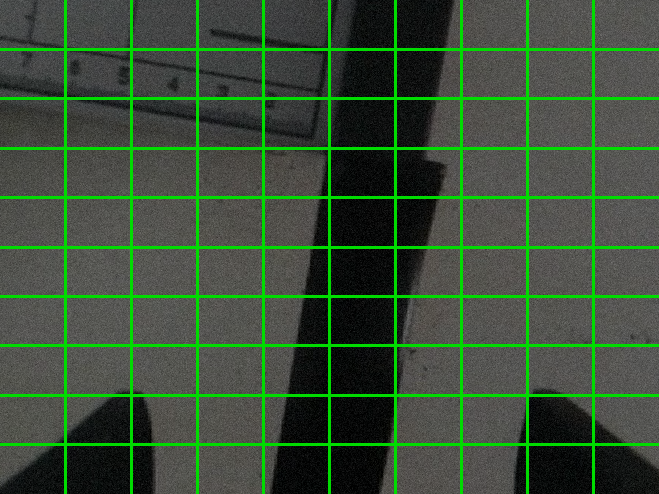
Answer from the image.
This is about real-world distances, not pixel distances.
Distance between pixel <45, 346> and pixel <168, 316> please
Around 33 mm.
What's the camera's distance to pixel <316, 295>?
Around 102 mm.
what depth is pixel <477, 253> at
Roughly 188 mm.
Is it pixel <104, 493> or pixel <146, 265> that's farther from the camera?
Pixel <146, 265>.
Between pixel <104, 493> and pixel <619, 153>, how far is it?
Estimated: 146 mm.
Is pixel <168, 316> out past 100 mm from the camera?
Yes.
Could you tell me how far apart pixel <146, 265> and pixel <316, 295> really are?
101 mm
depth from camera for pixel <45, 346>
The camera is 194 mm from pixel <45, 346>.
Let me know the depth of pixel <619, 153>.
The camera is 185 mm from pixel <619, 153>.
